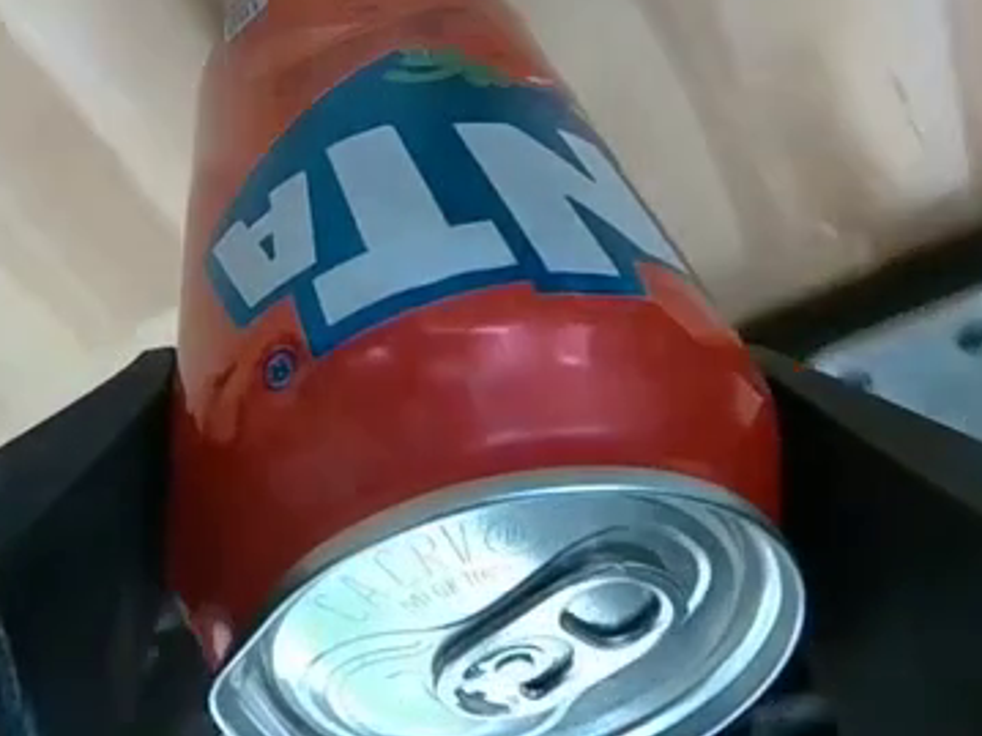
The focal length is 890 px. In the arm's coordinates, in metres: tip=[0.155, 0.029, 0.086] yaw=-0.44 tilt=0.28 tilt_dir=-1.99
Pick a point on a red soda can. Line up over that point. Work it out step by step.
Red soda can: at (482, 564)
Spot straight below the gripper: (478, 400)
Gap right in the picture ≈ -0.003 m
Gap up in the picture ≈ 0.015 m (measured in the arm's xy plane; from this camera angle, the point appears below the landing spot)
Picture right, in the arm's axes = (cos(yaw), sin(yaw)) = (cos(-0.44), sin(-0.44)) = (0.905, -0.426)
Picture up, in the arm's axes = (-sin(yaw), cos(yaw)) = (0.426, 0.905)
Move = gap right × picture right + gap up × picture up = -0.003 × (0.905, -0.426) + 0.015 × (0.426, 0.905) = (0.004, 0.015) m
Target = tip + move = (0.155, 0.029) + (0.004, 0.015) = (0.159, 0.044) m
Length of the move = √(0.004² + 0.015²) = 0.016 m
Already lined up (within 0.02 m)? 0.016 < 0.02, so yes
